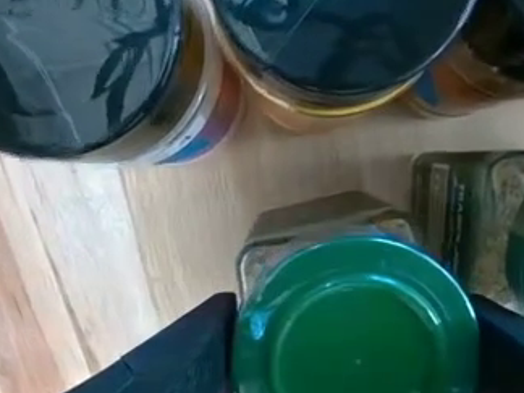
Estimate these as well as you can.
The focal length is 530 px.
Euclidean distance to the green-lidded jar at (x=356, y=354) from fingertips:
2.2 centimetres
